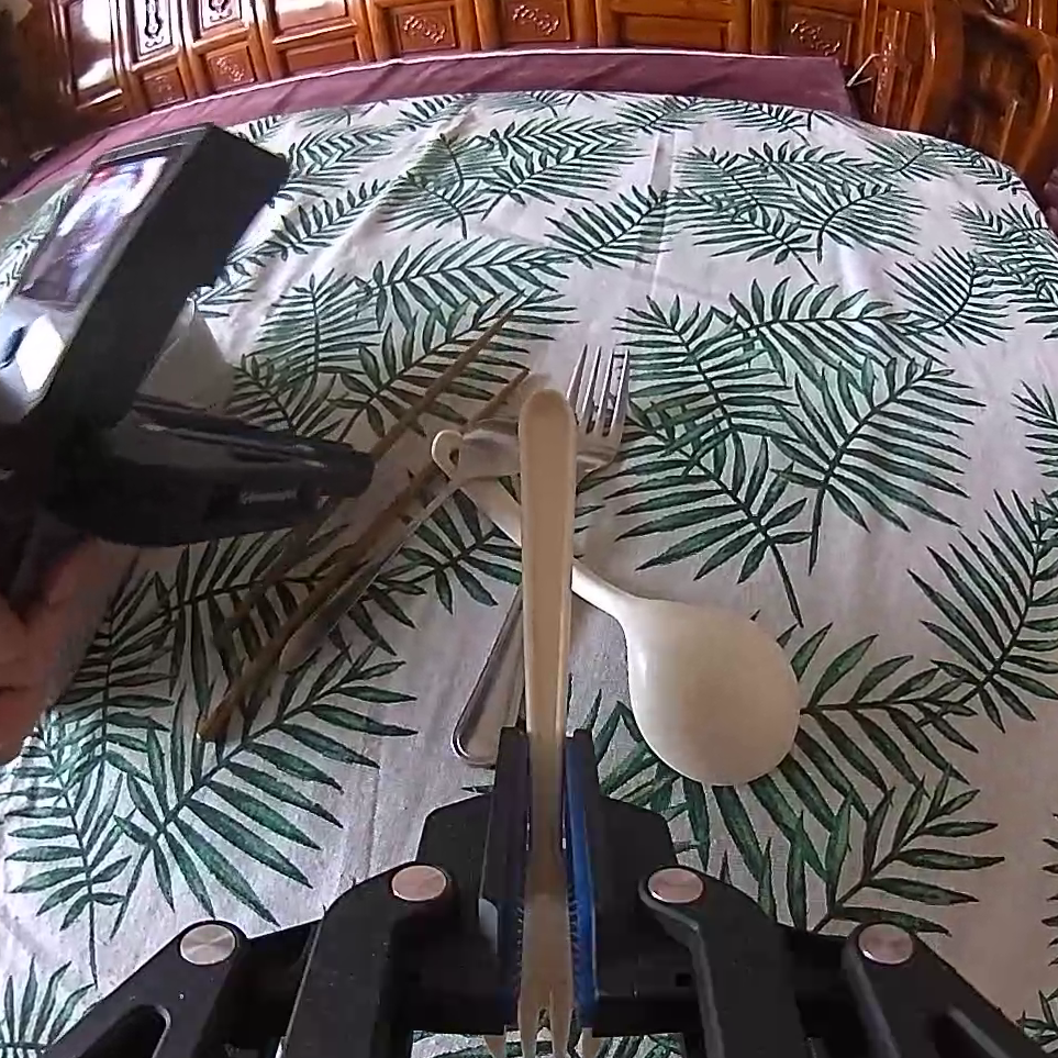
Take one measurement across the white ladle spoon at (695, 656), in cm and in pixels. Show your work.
Actual size ≈ 4.5 cm
Edges: (629, 688), (759, 627)
Apparent size = √((759 - 629)² + (688 - 627)²) = 144 px
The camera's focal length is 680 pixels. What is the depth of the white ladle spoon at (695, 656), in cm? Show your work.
Depth = focal length · actual size / apparent size = 680 · 4.5 / 144 = 21.2 cm
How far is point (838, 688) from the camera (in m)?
0.212
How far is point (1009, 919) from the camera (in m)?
0.163
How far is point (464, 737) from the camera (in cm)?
21.7
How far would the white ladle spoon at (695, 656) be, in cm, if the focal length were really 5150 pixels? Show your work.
Depth = focal length · actual size / apparent size = 5150 · 4.5 / 144 = 160.9 cm
